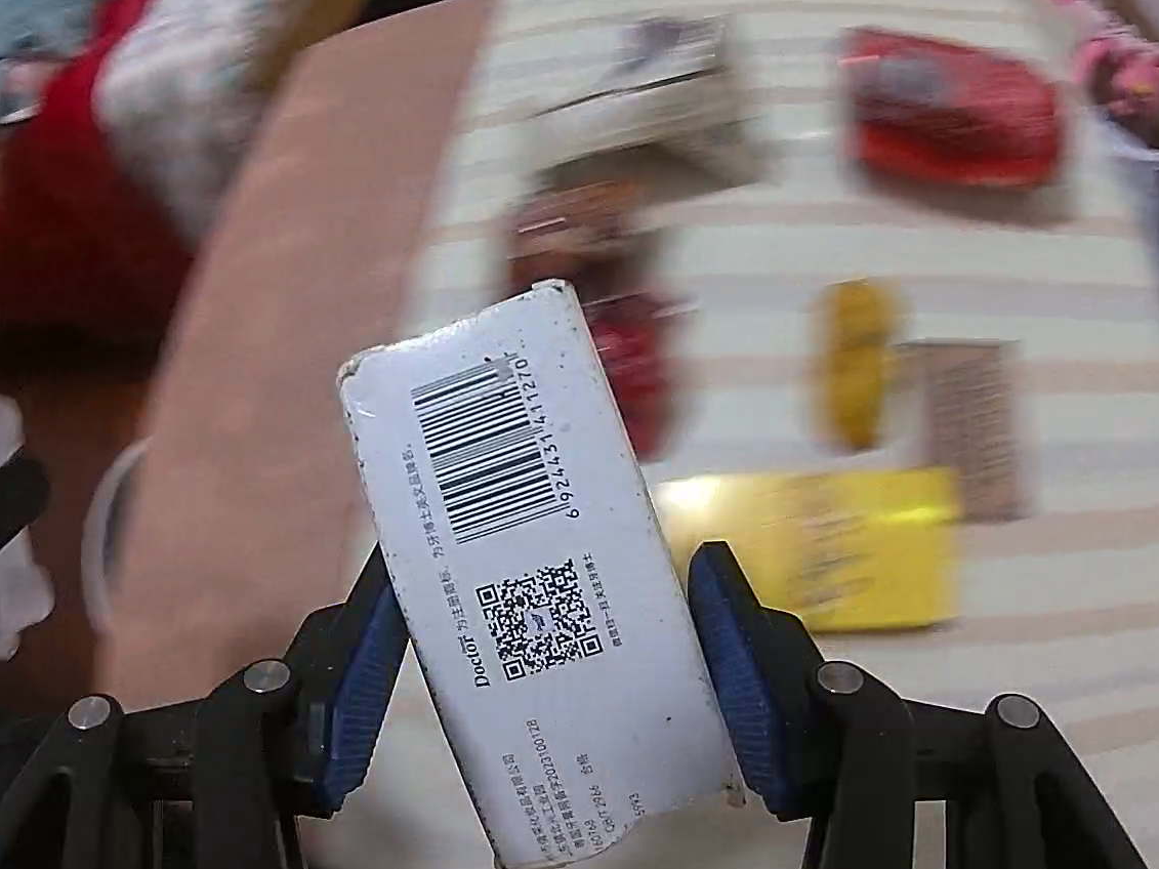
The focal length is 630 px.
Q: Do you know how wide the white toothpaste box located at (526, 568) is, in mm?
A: 46 mm
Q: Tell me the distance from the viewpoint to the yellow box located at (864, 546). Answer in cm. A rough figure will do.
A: 20 cm
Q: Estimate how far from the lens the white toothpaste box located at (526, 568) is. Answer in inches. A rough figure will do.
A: 4 in
